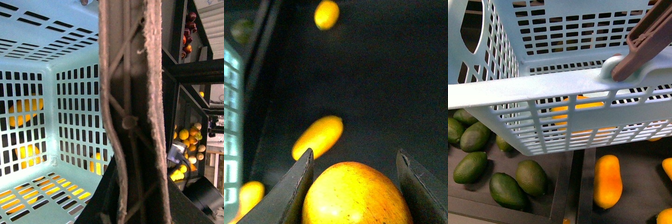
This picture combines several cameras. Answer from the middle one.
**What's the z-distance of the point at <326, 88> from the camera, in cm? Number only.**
48.9

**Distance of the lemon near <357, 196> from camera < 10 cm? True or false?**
true

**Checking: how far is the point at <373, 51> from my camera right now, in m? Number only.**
0.499

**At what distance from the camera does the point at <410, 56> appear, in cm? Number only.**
46.2

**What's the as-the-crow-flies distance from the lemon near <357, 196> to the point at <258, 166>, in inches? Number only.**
17.0

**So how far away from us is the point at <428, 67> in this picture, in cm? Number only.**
43.5

